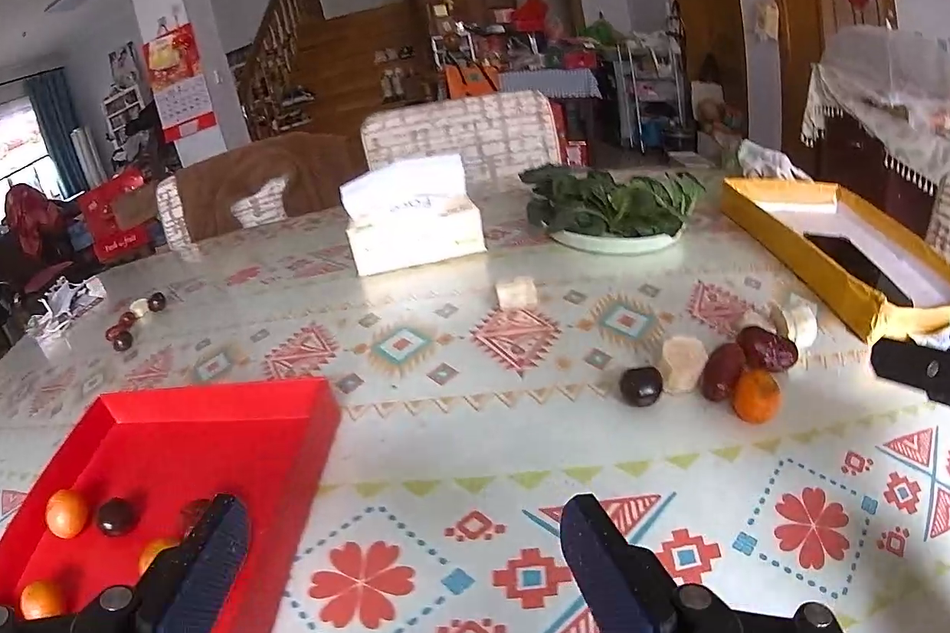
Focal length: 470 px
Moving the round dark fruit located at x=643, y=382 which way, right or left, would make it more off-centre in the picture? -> right
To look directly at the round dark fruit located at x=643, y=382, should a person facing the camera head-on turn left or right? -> left
